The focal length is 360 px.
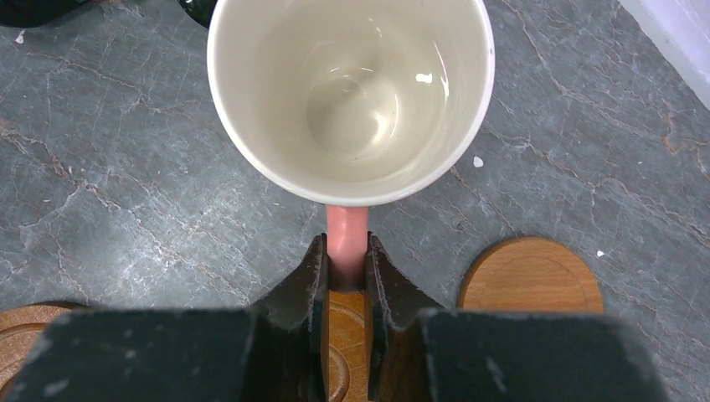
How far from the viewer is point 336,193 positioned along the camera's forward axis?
0.341 ft

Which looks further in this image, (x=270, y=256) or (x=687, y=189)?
(x=687, y=189)

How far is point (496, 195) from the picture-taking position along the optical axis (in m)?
0.228

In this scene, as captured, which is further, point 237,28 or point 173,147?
point 173,147

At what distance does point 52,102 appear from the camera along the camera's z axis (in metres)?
0.214

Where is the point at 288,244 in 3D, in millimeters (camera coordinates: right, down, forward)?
(-39, 25, 217)

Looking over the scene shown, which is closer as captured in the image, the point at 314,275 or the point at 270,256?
the point at 314,275

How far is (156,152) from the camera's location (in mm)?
216

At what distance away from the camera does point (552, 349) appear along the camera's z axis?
32mm

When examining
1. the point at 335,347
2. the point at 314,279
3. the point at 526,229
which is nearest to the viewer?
the point at 314,279

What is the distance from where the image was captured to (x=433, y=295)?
221mm

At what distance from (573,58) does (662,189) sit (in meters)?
0.105

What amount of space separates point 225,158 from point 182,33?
0.083m

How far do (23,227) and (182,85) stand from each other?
0.123 metres

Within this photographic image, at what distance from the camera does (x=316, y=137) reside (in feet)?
0.494

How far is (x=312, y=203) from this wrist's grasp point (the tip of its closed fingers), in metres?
0.076

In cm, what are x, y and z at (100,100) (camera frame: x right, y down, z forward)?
(-15.3, -6.1, 21.6)

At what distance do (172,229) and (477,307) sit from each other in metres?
0.187

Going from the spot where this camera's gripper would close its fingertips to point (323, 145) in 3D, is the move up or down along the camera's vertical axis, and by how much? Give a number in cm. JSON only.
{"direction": "up", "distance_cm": 4.0}

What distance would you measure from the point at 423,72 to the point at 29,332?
0.789ft

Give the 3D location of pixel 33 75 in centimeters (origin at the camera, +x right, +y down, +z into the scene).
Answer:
(-19.1, -7.6, 21.5)

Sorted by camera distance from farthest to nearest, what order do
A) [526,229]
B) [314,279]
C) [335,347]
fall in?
[526,229] → [335,347] → [314,279]

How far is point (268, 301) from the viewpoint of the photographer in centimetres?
8.2

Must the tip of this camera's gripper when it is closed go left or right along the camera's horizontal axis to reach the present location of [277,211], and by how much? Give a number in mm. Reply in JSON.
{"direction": "left", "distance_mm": 44}

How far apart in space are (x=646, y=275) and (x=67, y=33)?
393 millimetres

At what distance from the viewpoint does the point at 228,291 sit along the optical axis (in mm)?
213

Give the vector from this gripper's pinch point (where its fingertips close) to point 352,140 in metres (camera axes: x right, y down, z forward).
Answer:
(0.001, -0.043, 0.003)
